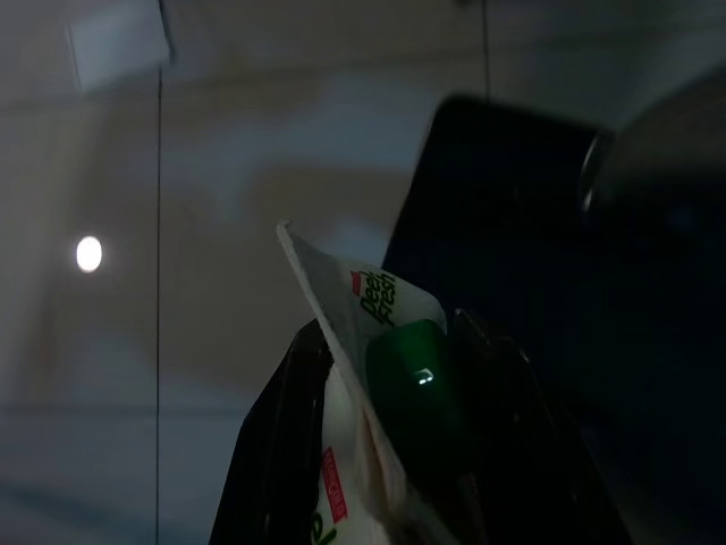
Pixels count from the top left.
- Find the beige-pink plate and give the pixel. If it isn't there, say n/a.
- n/a
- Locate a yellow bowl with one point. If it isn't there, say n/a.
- n/a
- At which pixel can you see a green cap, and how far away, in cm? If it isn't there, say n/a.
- <408, 397>, 8.2 centimetres
